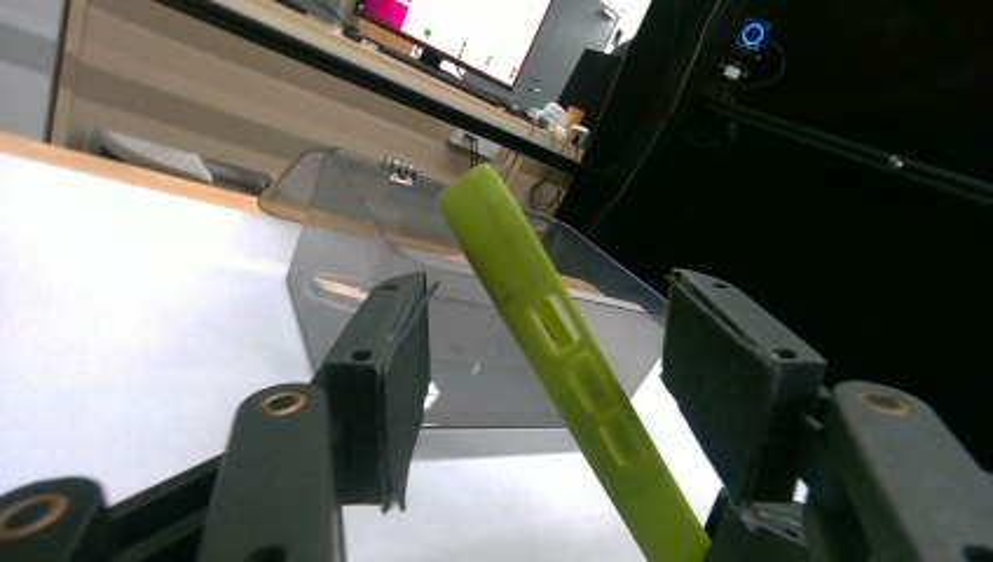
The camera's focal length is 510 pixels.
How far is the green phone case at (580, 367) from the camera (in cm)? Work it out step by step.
True size ≈ 1.3 cm
Edge pixels: (546, 388), (601, 356)
Size in pixels = √((601 − 546)² + (388 − 356)²) = 64 px
Distance from the camera = focal length × true size ÷ size in pixels = 510 × 1.3 ÷ 64 = 10.4 cm
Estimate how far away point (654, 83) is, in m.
1.43
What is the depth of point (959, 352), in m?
1.01
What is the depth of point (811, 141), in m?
1.19
